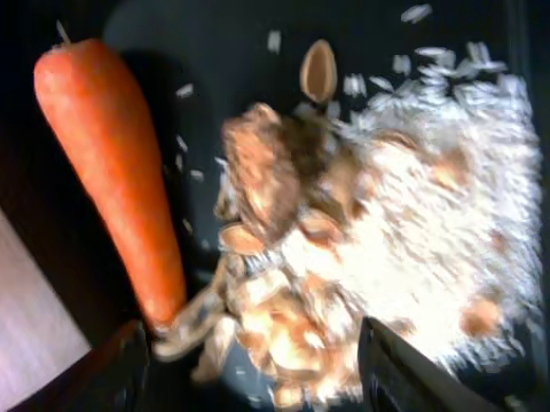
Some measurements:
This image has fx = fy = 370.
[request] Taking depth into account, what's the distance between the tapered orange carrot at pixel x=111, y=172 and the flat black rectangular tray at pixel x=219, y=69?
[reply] 0.054m
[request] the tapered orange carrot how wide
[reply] 0.029m
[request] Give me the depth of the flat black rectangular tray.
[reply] 0.137m
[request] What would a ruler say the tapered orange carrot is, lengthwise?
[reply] 0.102m
